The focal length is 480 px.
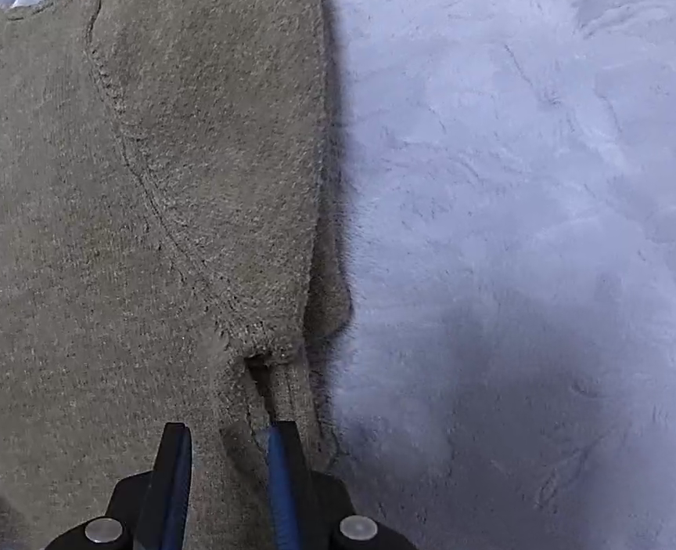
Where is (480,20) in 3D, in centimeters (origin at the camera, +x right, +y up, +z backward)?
(5.6, 9.1, -15.3)

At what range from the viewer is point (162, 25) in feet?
0.551

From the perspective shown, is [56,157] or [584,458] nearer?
[584,458]

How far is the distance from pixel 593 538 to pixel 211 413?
0.142 m

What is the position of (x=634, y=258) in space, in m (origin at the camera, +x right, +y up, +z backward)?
(0.103, 0.008, -0.141)

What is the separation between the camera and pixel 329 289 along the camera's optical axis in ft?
0.517

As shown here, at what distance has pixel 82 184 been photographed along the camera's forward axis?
164mm

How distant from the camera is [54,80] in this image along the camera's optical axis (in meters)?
0.175

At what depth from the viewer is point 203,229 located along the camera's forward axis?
15.2cm

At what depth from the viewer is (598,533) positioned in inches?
5.26

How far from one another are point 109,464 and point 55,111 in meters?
0.149

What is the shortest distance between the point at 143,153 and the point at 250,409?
99 mm

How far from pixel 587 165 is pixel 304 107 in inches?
3.89

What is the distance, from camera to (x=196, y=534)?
0.455ft

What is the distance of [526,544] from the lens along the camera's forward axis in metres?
0.140

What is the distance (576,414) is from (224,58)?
0.574ft

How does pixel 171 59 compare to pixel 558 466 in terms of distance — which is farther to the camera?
pixel 171 59

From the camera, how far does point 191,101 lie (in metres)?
0.164

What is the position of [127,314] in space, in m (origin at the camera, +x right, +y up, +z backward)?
(-0.072, -0.013, -0.152)

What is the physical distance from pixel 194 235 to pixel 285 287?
0.038 metres

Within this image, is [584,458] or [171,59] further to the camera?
[171,59]
